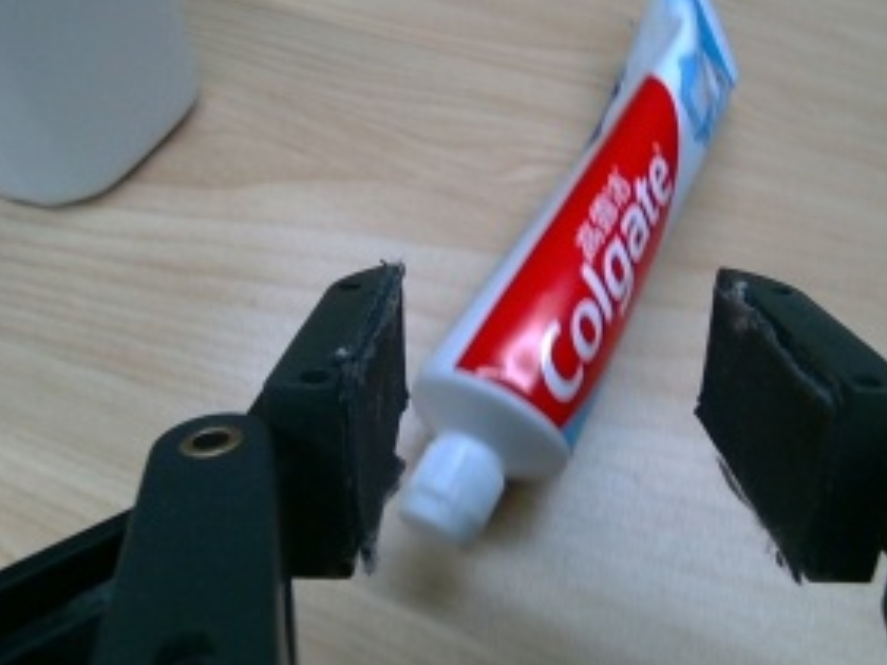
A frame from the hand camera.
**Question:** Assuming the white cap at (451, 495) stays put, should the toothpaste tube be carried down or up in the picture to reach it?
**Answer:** down

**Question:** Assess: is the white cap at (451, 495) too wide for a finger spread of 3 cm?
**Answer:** no

